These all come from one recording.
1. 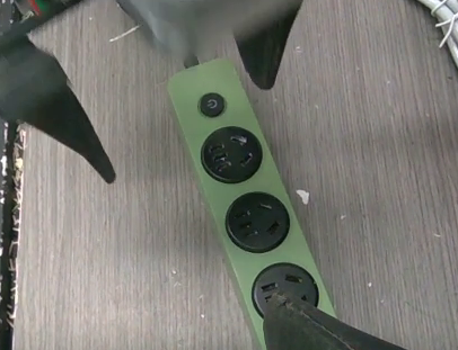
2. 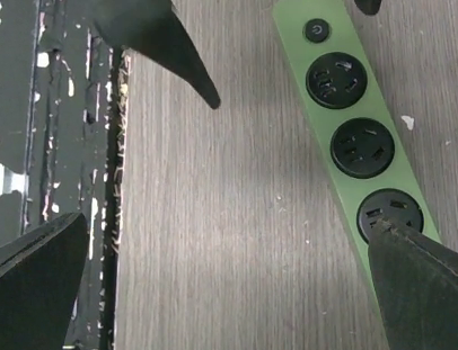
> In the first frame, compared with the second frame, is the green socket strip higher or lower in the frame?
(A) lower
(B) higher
(A) lower
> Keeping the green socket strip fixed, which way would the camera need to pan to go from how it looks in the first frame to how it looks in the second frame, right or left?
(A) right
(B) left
(B) left
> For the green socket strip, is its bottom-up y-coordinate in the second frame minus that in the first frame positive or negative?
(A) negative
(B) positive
(B) positive
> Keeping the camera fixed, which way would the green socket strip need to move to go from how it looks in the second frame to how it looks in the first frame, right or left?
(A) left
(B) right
(A) left
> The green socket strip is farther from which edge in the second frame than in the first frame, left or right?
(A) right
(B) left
(B) left
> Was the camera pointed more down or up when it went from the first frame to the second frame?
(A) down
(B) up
(A) down
